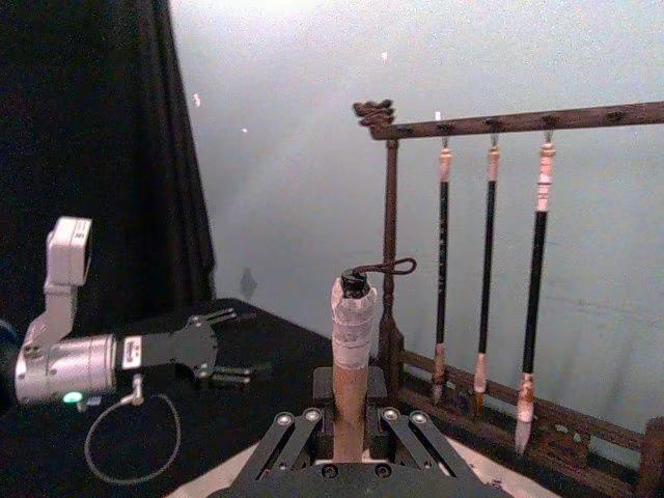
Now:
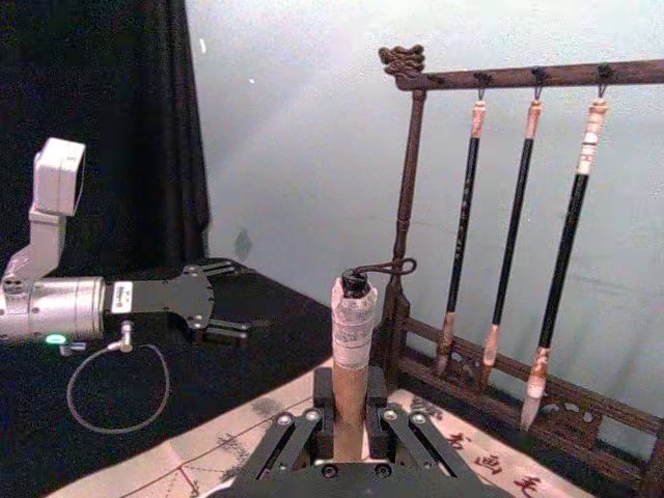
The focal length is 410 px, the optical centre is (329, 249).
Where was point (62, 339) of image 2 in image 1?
[79, 396]
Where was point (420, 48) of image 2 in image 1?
[389, 102]
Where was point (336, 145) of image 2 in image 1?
[326, 187]
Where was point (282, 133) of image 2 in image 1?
[275, 178]
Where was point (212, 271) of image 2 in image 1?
[215, 319]
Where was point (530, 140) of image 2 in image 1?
[493, 182]
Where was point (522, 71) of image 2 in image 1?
[479, 120]
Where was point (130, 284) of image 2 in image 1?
[139, 339]
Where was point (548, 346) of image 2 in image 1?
[531, 371]
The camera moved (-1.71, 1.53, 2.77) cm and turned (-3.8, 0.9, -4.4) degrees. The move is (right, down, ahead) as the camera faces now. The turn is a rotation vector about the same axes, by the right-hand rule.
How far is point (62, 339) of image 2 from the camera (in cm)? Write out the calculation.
In image 1: (79, 396)
Lens distortion: small
With the camera's turn undone = (79, 396) rotated by (3.8, -0.9, 4.4) degrees = (66, 348)
Shift in y = 348 - 339 = 9 px, too small to triangulate
Depth by eye ≈ 35.2 cm
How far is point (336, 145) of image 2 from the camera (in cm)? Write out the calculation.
In image 1: (326, 187)
Lens distortion: small
With the camera's turn undone = (326, 187) rotated by (3.8, -0.9, 4.4) degrees = (325, 159)
Shift in y = 159 - 145 = 14 px
Pixels from centre = 159 - 249 = -90 px
Depth = (focal length · move down - pixels from centre · move ahead) / shift = (410 · 1.53 - (-90) · 2.77) / 14 = (627.3 - (-249.3)) / 14 = 876.6 / 14 = 62.6 cm
